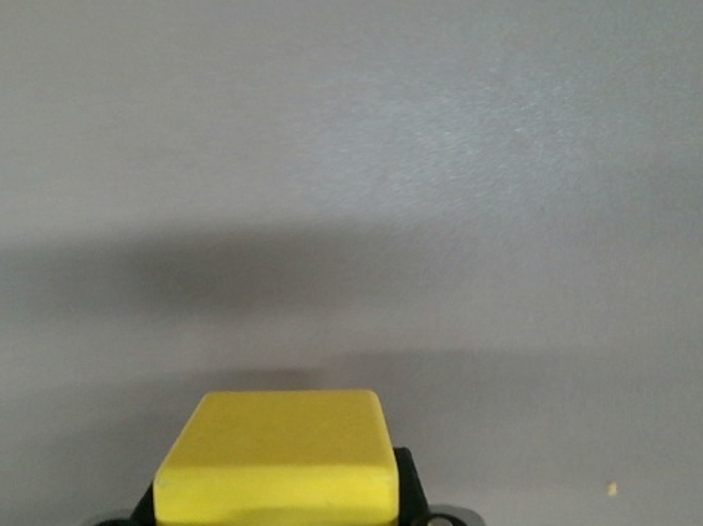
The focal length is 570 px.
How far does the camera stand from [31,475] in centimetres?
20.1

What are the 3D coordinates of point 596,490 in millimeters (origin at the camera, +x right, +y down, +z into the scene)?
(89, 83, 209)

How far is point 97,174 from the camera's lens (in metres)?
0.19

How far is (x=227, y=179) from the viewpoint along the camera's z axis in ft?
0.63

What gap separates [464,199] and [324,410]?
90mm

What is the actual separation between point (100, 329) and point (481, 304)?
134 millimetres

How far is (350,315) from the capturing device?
199 mm

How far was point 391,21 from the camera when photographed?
19.0 cm

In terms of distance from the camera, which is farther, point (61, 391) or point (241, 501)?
point (61, 391)

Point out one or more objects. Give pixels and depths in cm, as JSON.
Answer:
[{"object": "yellow block", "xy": [272, 466], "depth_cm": 11.6}]

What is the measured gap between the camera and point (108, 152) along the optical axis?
0.19 metres

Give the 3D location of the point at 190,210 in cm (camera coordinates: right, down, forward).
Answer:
(-5.6, -1.8, 19.4)

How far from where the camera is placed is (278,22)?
0.19 meters

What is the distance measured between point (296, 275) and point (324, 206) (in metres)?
0.03

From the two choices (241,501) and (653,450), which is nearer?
(241,501)

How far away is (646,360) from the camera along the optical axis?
0.671 ft

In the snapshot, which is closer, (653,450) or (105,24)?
(105,24)
